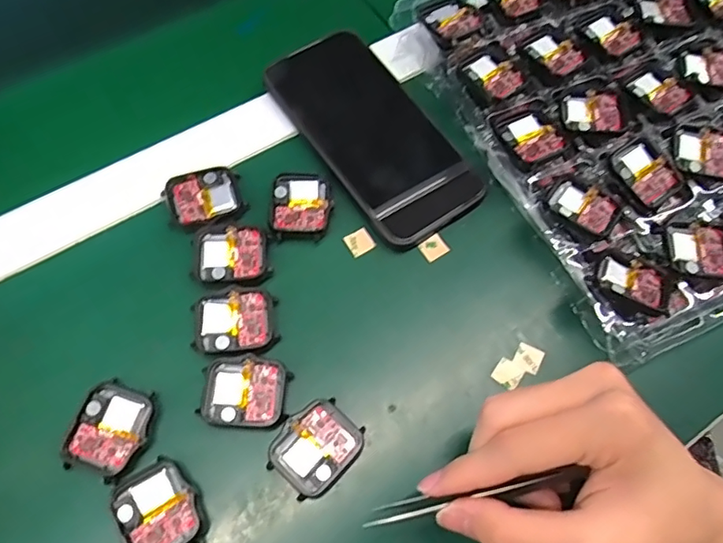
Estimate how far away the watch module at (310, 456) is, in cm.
29.5
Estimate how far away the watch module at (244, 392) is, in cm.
30.0
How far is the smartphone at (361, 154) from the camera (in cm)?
36.9
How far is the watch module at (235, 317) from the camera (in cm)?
31.5
